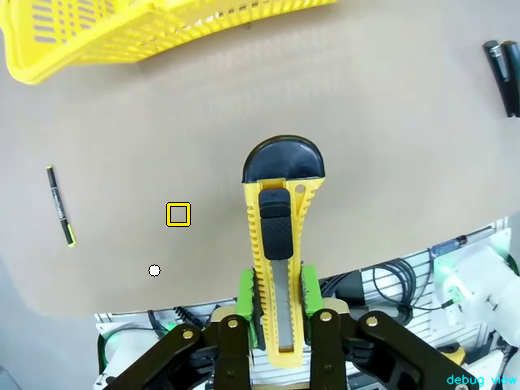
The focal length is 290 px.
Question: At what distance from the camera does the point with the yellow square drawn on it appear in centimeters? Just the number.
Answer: 38.9

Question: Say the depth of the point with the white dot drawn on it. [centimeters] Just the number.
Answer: 41.6

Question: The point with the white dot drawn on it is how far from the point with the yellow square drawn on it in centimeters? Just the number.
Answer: 10.3

